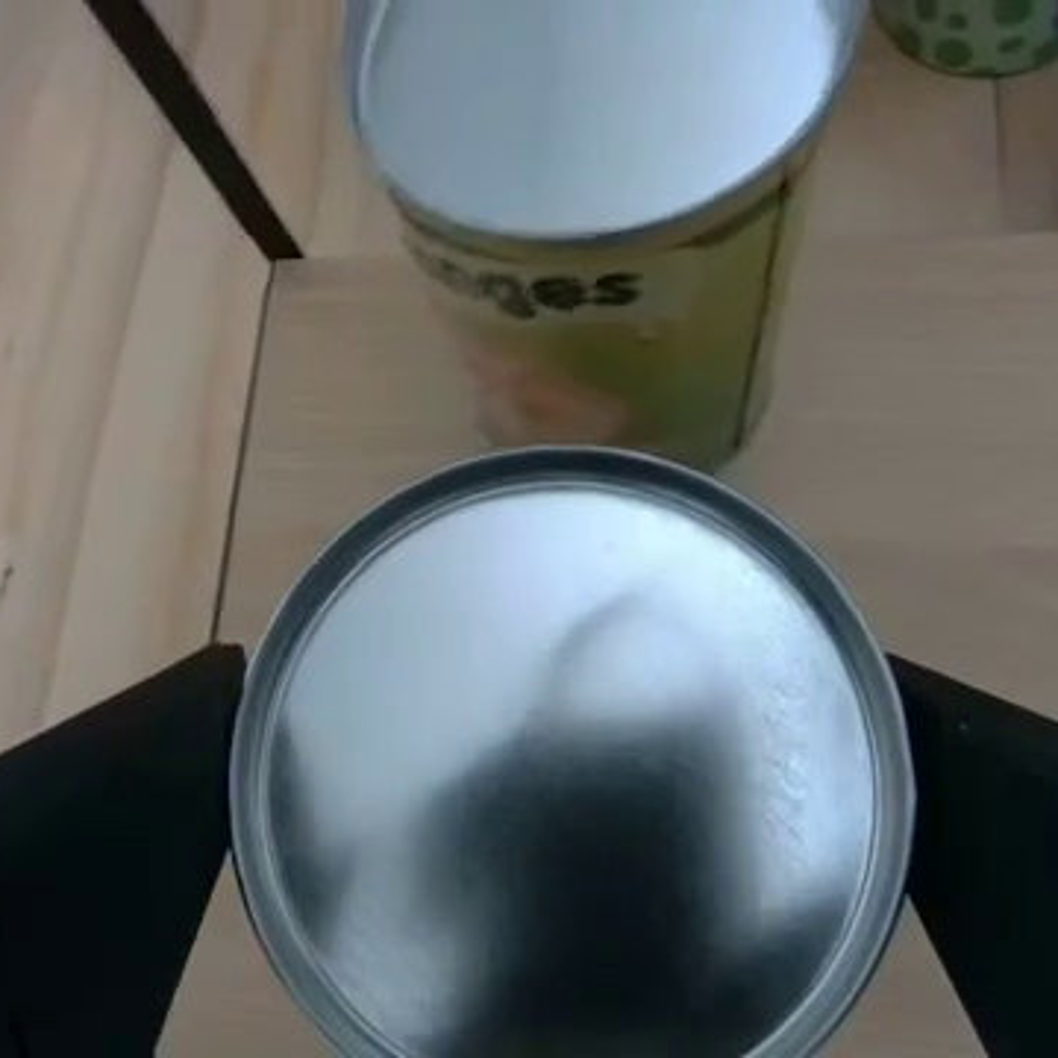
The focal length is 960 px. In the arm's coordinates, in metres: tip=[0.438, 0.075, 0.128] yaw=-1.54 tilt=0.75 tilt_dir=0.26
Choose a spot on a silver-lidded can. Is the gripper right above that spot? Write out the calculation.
Silver-lidded can: pixel (565, 747)
Where the gripper would land: (574, 704)
Offset right in the picture ≈ 0.001 m
Offset up in the picture ≈ -0.007 m
Picture right, in the arm's axes = (cos(yaw), sin(yaw)) = (cos(-1.54), sin(-1.54)) = (0.031, -1.000)
Picture up, in the arm's axes = (-sin(yaw), cos(yaw)) = (1.000, 0.031)
Move = offset right × picture right + offset up × picture up = 0.001 × (0.031, -1.000) + (-0.007) × (1.000, 0.031) = (-0.007, -0.001) m
New position = tip + move = (0.438, 0.075) + (-0.007, -0.001) = (0.431, 0.074) m
Length of the move = √((-0.007)² + (-0.001)²) = 0.007 m
Lined up (within 0.02 m)? 0.007 < 0.02, so yes
